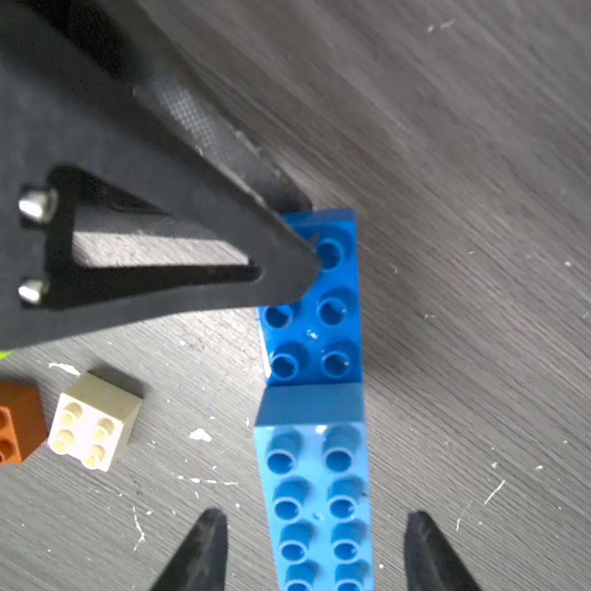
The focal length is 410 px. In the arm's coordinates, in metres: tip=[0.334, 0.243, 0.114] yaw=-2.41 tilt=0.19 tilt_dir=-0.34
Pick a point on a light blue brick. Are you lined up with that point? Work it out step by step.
Light blue brick: at (310, 422)
Spot straight below the gripper: (361, 467)
Offset right in the picture ≈ -0.014 m
Offset up in the picture ≈ 0.013 m
Picture right, in the arm's axes = (cos(yaw), sin(yaw)) = (cos(-2.41), sin(-2.41)) = (-0.744, -0.668)
Picture up, in the arm's axes = (-sin(yaw), cos(yaw)) = (0.668, -0.744)
Move = offset right × picture right + offset up × picture up = -0.014 × (-0.744, -0.668) + 0.013 × (0.668, -0.744) = (0.019, 0.000) m
New position = tip + move = (0.334, 0.243) + (0.019, 0.000) = (0.353, 0.243) m
Distance to move = √(0.019² + 0.000²) = 0.019 m
Lined up (within 0.02 m)? 0.019 < 0.02, so yes
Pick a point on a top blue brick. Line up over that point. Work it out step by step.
Top blue brick: at (310, 332)
Spot straight below the gripper: (361, 467)
Offset right in the picture ≈ -0.017 m
Offset up in the picture ≈ 0.031 m
Picture right, in the arm's axes = (cos(yaw), sin(yaw)) = (cos(-2.41), sin(-2.41)) = (-0.744, -0.668)
Picture up, in the arm's axes = (-sin(yaw), cos(yaw)) = (0.668, -0.744)
Move = offset right × picture right + offset up × picture up = -0.017 × (-0.744, -0.668) + 0.031 × (0.668, -0.744) = (0.033, -0.012) m
New position = tip + move = (0.334, 0.243) + (0.033, -0.012) = (0.367, 0.231) m
Distance to move = √(0.033² + (-0.012)²) = 0.035 m
Already lined up (within 0.02 m)? 0.035 ≥ 0.02, so no
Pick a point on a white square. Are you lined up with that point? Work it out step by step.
White square: at (95, 406)
Spot straight below the gripper: (361, 467)
Offset right in the picture ≈ -0.127 m
Offset up in the picture ≈ -0.026 m, after correcting for the viewing angle (in raw pixels, the point is above the landing spot)
Picture right, in the arm's axes = (cos(yaw), sin(yaw)) = (cos(-2.41), sin(-2.41)) = (-0.744, -0.668)
Picture up, in the arm's axes = (-sin(yaw), cos(yaw)) = (0.668, -0.744)
Move = offset right × picture right + offset up × picture up = -0.127 × (-0.744, -0.668) + (-0.026) × (0.668, -0.744) = (0.077, 0.104) m
New position = tip + move = (0.334, 0.243) + (0.077, 0.104) = (0.411, 0.347) m
Distance to move = √(0.077² + 0.104²) = 0.129 m
Lined up (within 0.02 m)? 0.129 ≥ 0.02, so no
